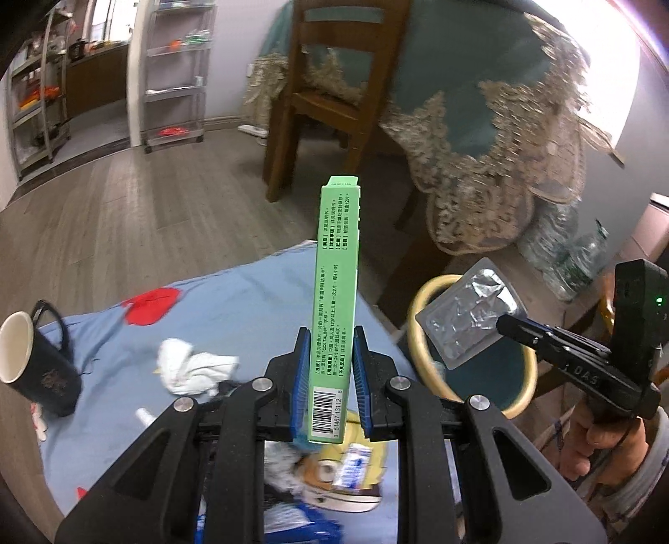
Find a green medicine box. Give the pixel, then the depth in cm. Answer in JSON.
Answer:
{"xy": [336, 293], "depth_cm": 10.3}

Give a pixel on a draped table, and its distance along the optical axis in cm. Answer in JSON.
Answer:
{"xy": [481, 126], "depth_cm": 30.1}

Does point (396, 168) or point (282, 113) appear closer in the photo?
point (282, 113)

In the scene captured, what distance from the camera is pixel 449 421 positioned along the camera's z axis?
0.211 ft

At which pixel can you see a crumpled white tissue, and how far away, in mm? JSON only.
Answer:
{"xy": [188, 368], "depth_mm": 232}

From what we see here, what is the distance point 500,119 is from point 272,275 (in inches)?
16.51

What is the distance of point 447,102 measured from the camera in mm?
332

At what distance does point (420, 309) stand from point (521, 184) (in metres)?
0.257

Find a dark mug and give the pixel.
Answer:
(37, 364)

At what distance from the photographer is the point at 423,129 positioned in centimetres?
39.4

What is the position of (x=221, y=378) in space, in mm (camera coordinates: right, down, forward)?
(-117, 110, 241)

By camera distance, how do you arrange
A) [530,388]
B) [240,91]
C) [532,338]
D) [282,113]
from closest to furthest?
[532,338]
[530,388]
[282,113]
[240,91]

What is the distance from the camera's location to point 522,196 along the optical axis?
314 millimetres

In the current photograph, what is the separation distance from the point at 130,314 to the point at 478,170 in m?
0.538

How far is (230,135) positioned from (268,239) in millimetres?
945

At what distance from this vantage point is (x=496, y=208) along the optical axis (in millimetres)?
343

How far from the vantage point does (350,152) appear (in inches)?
21.34

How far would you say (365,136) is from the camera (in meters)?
0.492

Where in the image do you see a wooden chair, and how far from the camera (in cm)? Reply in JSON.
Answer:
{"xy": [322, 100], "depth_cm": 56.1}

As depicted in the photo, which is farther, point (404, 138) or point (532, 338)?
point (404, 138)

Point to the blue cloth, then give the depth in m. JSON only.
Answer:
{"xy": [233, 305], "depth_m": 0.317}

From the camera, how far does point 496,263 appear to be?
0.994 meters

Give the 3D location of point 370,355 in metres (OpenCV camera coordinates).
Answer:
(0.015, 0.031, 0.096)
